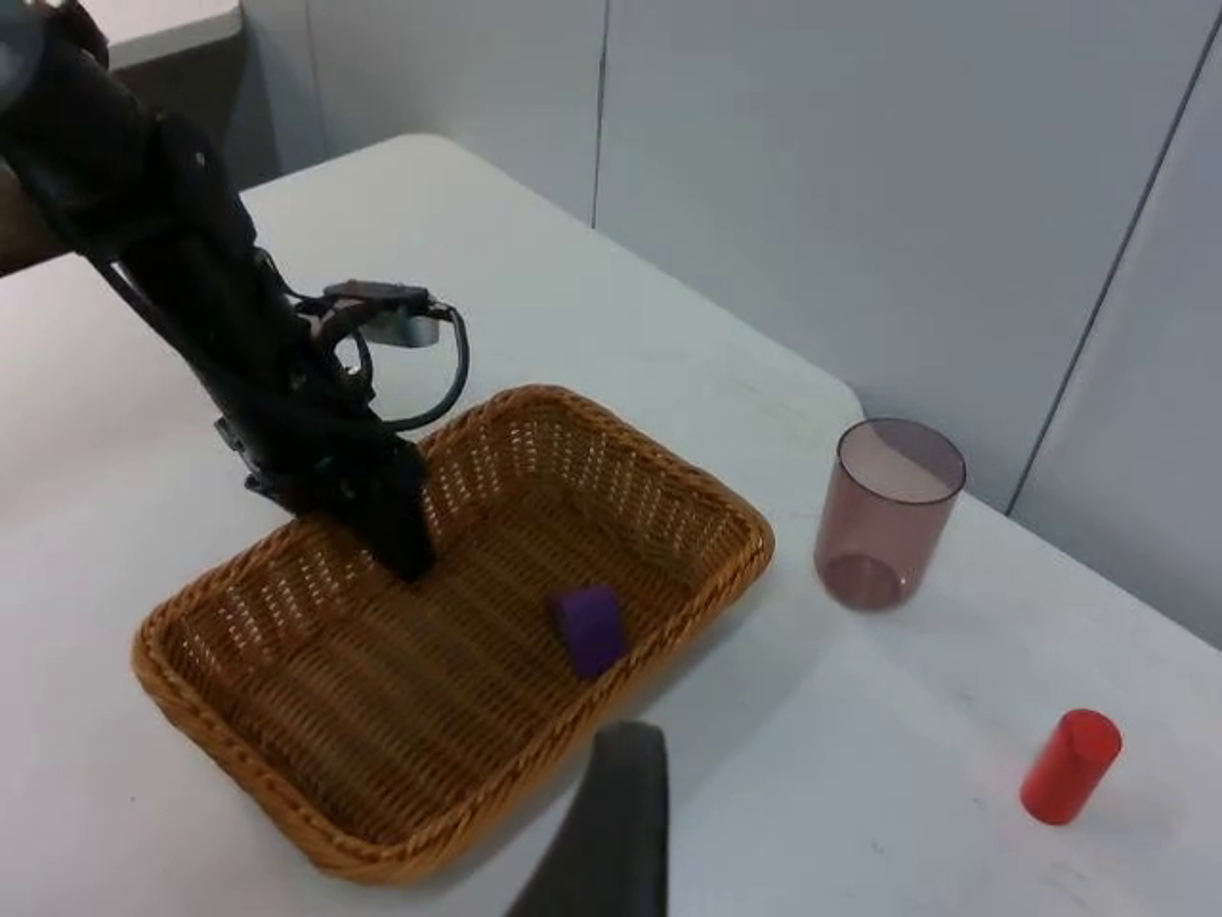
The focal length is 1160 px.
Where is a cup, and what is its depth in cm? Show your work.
Location: (902, 476)
Opposite edges: (841, 601), (919, 424)
Size in pixels = √((919 - 841)² + (601 - 424)²) = 193 px
Real size ≈ 11.2 cm
Depth = focal length × real size / size in pixels = 1160 × 11.2 / 193 = 67.3 cm
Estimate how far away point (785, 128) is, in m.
0.783
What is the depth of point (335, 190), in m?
0.988
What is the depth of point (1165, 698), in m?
0.655
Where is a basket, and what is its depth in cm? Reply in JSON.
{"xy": [388, 711], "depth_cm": 59.9}
